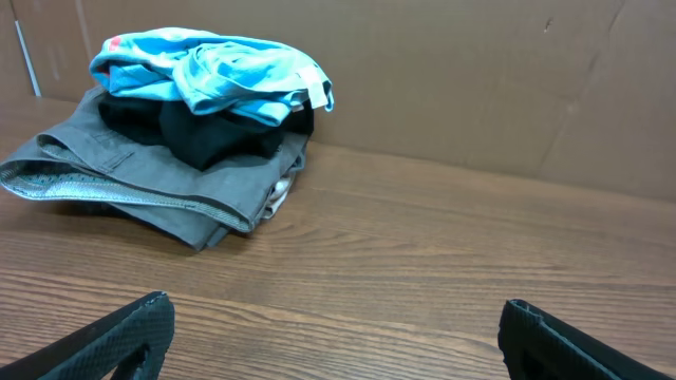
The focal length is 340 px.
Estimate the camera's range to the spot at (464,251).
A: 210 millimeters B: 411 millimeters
B
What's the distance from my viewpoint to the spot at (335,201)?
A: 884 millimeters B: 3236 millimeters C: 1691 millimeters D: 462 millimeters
D
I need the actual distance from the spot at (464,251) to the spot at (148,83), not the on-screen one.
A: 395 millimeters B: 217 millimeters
A
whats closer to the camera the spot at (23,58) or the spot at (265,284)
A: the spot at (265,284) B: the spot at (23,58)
A
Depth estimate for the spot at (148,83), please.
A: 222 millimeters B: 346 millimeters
B
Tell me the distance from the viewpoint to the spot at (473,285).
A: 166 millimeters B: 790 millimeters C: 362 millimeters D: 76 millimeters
C
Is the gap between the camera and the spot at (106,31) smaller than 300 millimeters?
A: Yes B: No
B
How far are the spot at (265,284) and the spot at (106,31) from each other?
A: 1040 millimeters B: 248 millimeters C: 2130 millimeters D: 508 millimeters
D
